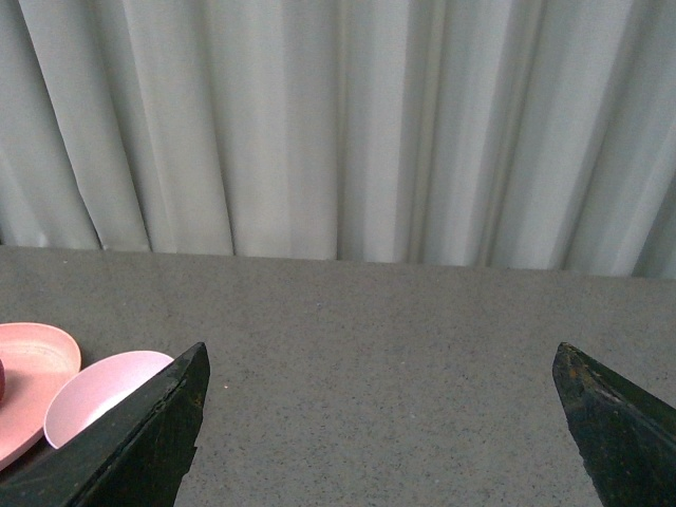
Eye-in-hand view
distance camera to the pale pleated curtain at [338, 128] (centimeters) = 62.3
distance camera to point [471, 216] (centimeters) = 66.6
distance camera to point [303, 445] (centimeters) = 40.4
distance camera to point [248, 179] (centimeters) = 65.2
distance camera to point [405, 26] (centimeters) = 52.6
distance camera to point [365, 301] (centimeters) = 60.8
